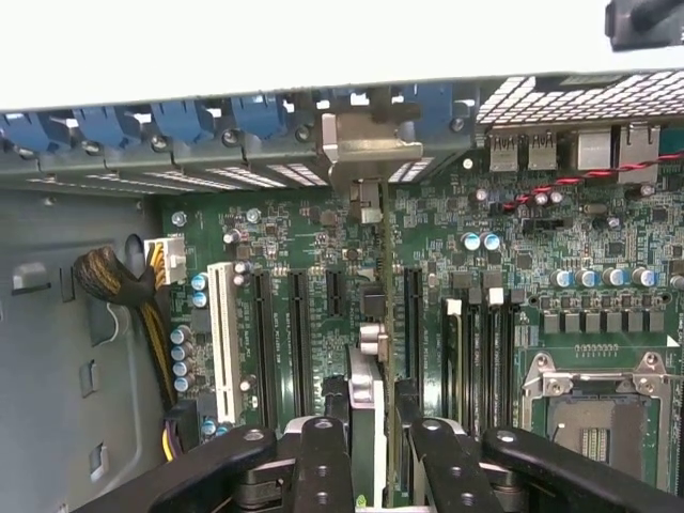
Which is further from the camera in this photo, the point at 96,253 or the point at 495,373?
the point at 495,373

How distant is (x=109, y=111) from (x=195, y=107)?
0.072 feet

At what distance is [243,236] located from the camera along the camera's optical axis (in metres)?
0.228

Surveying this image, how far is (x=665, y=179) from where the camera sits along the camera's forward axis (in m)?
0.209

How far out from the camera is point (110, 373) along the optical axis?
0.195 m

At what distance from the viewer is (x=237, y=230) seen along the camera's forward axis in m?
0.228

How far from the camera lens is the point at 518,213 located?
0.706 feet

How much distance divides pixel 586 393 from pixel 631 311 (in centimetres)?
4.9

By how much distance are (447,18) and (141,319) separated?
0.204 meters

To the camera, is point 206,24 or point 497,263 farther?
point 497,263

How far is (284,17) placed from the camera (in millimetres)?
70

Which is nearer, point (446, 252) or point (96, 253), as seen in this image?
point (96, 253)

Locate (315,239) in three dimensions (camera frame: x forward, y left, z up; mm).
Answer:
(225, 13, 12)

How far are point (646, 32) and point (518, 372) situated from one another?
188mm

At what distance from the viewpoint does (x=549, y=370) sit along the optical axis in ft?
0.727

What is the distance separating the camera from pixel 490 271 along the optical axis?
0.218 m

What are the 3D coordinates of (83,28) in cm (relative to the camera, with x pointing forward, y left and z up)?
(7.2, 4.5, 4.1)

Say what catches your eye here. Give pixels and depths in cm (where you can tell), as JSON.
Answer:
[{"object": "empty processor socket", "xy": [604, 418], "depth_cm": 22.1}, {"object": "blue clips", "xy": [258, 112], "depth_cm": 10.1}, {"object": "gpu", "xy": [366, 310]}]
